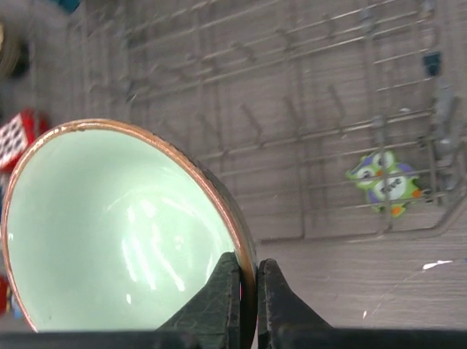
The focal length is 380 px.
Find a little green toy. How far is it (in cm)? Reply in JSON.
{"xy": [395, 185], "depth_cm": 38.5}
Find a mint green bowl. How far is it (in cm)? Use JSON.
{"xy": [122, 225], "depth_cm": 18.0}
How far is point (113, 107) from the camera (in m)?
0.553
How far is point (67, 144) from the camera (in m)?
0.146
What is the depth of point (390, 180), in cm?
38.7
